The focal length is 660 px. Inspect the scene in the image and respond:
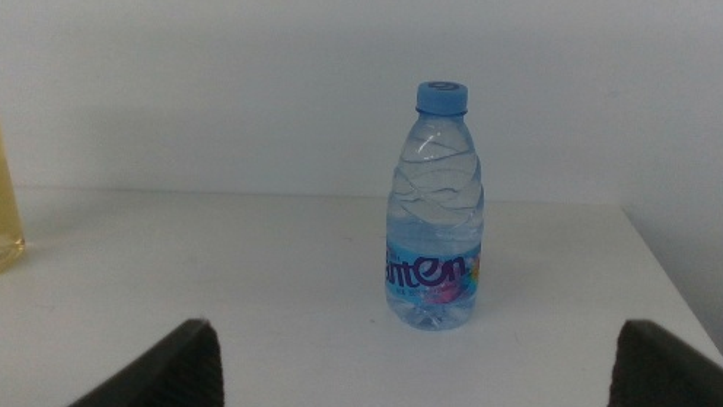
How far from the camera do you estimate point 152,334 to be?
1.486ft

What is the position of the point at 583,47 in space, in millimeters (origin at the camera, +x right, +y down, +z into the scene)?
(207, -145, 604)

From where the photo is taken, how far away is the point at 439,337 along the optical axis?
455 millimetres

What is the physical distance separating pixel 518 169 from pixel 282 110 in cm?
24.4

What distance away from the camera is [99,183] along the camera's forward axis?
698 mm

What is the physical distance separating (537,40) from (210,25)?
0.305 meters

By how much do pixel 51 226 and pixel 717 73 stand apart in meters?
0.629

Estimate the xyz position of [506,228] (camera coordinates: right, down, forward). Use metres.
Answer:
(0.136, 0.023, 0.617)

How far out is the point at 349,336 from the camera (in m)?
0.455

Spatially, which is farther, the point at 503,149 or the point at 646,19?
the point at 503,149

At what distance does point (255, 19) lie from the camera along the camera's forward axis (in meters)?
0.615

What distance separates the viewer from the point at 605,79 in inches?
24.22

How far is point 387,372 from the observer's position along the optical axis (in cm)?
41.9

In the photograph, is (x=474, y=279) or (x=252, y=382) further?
(x=474, y=279)

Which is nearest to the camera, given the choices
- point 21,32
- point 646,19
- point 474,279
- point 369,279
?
point 474,279

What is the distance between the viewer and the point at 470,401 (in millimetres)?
396

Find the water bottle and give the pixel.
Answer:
[433, 209]

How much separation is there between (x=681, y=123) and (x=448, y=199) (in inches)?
13.01
